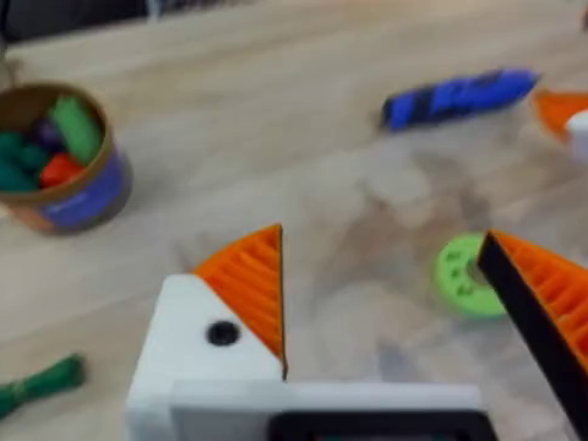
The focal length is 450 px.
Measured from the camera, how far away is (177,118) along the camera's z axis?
0.56 m

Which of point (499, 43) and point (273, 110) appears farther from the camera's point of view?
point (499, 43)

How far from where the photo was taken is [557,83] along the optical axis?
0.63 metres

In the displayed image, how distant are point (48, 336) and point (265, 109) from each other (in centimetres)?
35.6

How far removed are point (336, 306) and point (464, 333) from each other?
0.13 m

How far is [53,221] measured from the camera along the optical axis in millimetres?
436

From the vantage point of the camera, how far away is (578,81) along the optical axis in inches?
25.02

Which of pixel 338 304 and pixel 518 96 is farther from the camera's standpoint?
pixel 518 96

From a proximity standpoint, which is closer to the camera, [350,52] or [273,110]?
[273,110]

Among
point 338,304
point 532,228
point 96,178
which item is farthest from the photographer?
point 532,228

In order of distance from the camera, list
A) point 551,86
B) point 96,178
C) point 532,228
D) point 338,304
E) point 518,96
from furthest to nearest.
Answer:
point 551,86, point 518,96, point 532,228, point 338,304, point 96,178

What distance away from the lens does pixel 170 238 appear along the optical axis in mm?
477

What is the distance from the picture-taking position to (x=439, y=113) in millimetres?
552

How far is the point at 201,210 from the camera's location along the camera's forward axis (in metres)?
0.49

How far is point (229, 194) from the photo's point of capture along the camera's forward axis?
0.51m

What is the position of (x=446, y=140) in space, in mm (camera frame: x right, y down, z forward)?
(191, -100, 568)

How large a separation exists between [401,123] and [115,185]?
1.111 feet

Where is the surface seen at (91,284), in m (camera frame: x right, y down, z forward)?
(-0.207, 0.065, 0.447)

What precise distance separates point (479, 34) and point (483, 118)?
166mm

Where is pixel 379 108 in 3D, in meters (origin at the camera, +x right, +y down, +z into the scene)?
(0.110, -0.145, 0.585)

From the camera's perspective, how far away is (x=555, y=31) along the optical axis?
0.69 meters

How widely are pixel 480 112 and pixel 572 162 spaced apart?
12.6cm

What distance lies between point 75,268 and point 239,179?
0.658 ft
